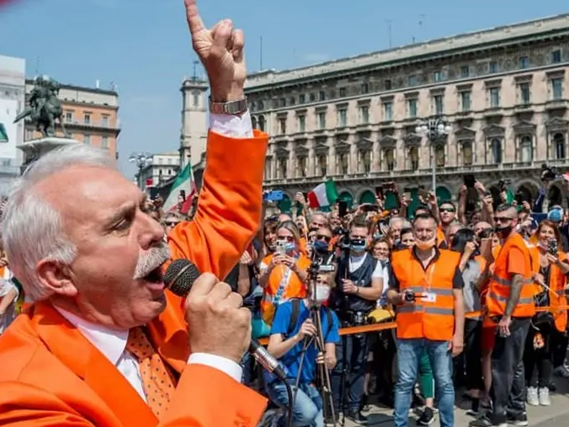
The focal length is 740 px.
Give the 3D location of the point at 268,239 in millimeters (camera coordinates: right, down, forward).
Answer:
(-175, 292, 8309)

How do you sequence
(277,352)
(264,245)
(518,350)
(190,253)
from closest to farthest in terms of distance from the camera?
(190,253), (277,352), (518,350), (264,245)

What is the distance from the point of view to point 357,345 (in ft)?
26.1

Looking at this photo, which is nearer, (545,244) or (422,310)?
(422,310)

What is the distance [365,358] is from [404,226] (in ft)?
5.34

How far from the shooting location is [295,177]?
78.0 meters

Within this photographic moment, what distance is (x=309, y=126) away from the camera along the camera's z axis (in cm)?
7620

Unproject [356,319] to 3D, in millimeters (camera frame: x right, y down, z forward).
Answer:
(790, 1165, 8157)

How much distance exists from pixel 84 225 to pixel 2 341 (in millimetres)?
337

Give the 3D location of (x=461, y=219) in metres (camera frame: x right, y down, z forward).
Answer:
(2.84, 0.09, 11.89)

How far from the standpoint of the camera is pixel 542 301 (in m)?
8.43

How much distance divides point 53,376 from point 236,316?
41 cm

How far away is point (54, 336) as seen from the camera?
1.76 m

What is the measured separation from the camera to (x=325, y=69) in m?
75.2

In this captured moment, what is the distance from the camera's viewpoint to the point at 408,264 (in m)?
6.86

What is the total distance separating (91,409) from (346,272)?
21.5ft

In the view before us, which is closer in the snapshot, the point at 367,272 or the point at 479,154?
the point at 367,272

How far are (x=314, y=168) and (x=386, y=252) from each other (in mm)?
68202

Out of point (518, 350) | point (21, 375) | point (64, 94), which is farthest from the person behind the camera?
point (64, 94)

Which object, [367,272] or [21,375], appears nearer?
[21,375]

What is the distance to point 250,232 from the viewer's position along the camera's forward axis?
8.16 ft

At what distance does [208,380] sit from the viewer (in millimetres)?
1583

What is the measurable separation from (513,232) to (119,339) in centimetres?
644
